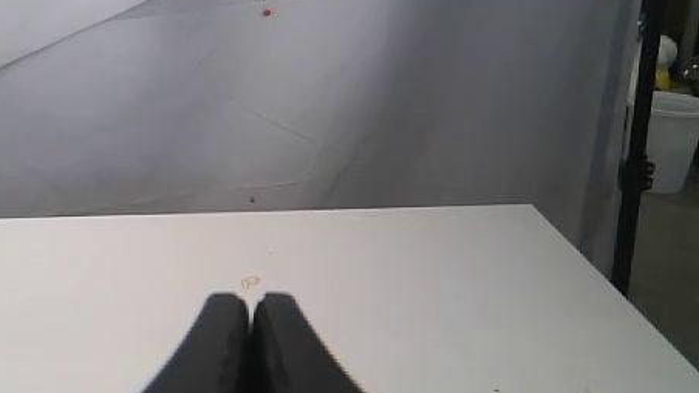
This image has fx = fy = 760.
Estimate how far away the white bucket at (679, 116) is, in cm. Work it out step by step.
Actual size ≈ 35.9 cm
Edges: (671, 193), (684, 95)
Apparent size = √((684 - 671)² + (193 - 95)²) = 99 px
Depth = focal length × actual size / apparent size = 760 × 35.9 / 99 = 275.6 cm
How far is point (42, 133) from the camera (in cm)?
101.9
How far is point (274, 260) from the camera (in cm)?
65.0
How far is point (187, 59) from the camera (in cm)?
100.0
